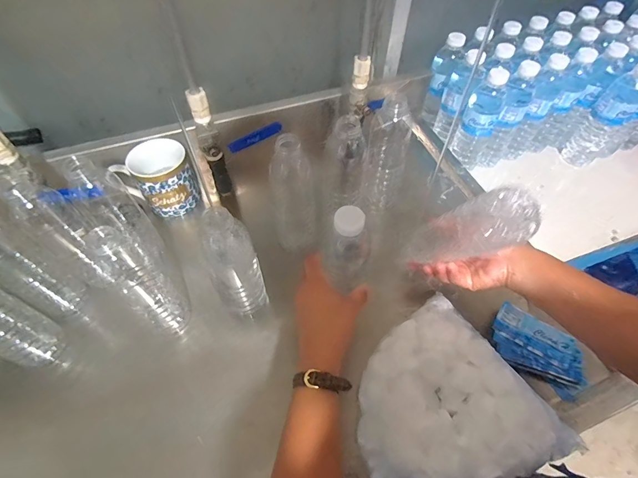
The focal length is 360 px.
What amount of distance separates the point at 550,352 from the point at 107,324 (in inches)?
25.73

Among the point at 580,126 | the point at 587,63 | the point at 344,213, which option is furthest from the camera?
the point at 580,126

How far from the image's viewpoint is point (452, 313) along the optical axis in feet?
1.58

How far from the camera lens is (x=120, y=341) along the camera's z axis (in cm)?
56.1

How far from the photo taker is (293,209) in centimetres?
50.7

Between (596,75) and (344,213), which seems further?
(596,75)

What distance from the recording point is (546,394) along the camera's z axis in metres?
0.46

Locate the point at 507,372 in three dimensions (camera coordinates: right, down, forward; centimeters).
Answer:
(22.0, 15.6, 41.5)

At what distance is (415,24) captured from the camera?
0.63 m

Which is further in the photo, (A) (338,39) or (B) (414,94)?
(B) (414,94)

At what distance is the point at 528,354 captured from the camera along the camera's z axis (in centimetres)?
47.2

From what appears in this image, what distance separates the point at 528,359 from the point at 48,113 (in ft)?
2.71

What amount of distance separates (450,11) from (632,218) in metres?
0.54

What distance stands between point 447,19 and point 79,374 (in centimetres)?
82.5

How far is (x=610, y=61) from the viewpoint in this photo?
63.2 cm

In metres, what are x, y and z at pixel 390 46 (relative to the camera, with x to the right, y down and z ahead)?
(0.132, -0.355, 0.657)

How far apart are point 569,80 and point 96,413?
93.1cm

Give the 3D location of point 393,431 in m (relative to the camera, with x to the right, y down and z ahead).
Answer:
(0.081, 0.207, 0.383)

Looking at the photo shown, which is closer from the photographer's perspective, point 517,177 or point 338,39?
point 338,39

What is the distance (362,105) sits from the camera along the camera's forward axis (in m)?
0.57

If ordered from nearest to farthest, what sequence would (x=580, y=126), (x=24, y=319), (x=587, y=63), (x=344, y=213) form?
(x=344, y=213), (x=24, y=319), (x=587, y=63), (x=580, y=126)

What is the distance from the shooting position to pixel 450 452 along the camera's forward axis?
0.36 metres

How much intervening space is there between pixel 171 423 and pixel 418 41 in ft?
2.41
